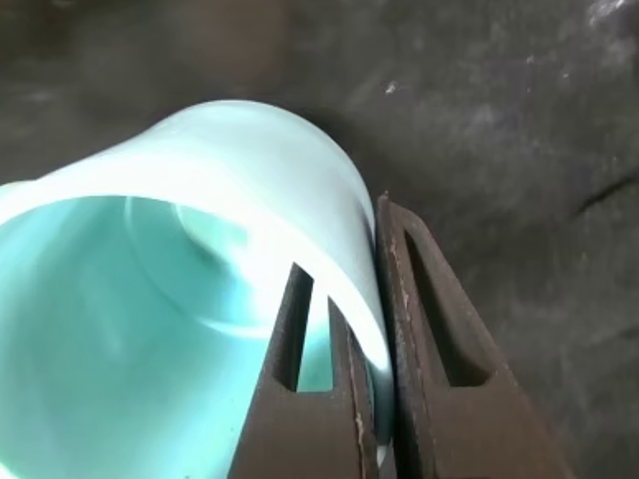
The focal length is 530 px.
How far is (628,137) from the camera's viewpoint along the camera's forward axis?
186 millimetres

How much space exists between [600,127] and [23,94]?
0.645 feet

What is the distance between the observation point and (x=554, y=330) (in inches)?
8.30

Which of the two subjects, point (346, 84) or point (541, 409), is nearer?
point (346, 84)

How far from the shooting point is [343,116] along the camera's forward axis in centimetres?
18.1

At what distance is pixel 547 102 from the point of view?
0.18 meters

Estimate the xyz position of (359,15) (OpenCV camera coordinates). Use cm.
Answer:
(1.3, -7.2, 17.1)

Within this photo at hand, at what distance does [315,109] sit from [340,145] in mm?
15

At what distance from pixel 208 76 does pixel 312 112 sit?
0.04m

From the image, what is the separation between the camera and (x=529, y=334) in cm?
21.1

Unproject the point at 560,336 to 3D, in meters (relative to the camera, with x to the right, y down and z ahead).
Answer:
(0.096, 0.039, 0.212)

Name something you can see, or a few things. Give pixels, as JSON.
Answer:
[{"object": "pale teal mug", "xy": [129, 293]}]

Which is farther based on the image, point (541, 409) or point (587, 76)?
point (541, 409)

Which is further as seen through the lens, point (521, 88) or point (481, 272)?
point (481, 272)

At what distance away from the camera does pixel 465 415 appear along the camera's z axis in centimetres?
7.1

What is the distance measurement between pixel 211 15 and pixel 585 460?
0.774ft

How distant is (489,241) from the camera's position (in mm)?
197

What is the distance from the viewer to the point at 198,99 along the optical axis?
7.02 inches
